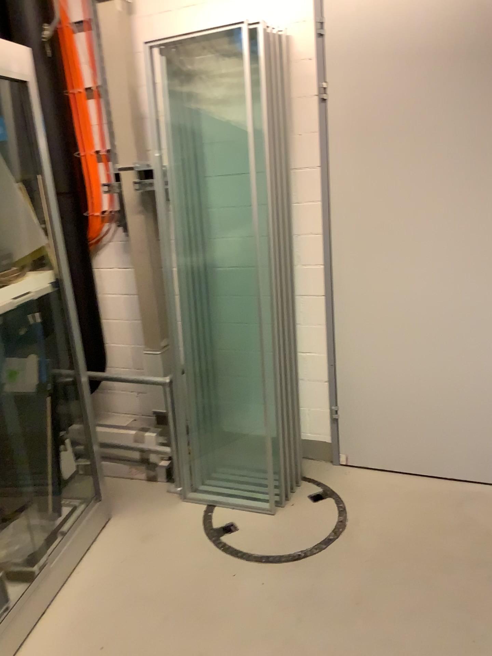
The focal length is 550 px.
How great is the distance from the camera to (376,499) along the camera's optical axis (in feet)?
8.15

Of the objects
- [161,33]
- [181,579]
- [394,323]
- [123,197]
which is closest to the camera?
[181,579]

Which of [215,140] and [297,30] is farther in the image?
[215,140]

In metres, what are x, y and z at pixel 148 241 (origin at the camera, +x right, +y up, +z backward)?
(-0.46, 0.39, -2.64)

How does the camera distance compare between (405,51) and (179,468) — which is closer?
(405,51)

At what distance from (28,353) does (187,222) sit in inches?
36.7

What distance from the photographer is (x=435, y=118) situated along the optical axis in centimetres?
218

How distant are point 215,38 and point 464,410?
1957mm

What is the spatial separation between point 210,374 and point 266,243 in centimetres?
89

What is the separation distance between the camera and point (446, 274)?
2.34 meters

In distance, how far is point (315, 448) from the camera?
9.33ft

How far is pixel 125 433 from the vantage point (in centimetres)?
302

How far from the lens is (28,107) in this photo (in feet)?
8.31

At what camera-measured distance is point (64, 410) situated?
3166 mm

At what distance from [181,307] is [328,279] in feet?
2.29

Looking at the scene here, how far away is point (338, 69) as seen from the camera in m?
2.27

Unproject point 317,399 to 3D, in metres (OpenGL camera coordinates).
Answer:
(0.37, -0.40, -2.77)

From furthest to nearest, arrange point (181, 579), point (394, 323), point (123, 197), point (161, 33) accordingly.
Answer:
point (123, 197), point (394, 323), point (161, 33), point (181, 579)

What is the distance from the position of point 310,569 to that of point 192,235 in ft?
5.18

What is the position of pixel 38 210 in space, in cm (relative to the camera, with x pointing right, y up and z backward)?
(-86, 46, -227)

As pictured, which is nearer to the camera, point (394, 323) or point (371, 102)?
point (371, 102)

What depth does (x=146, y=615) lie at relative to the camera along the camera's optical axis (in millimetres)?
1957

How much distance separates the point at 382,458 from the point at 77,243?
1.94 m
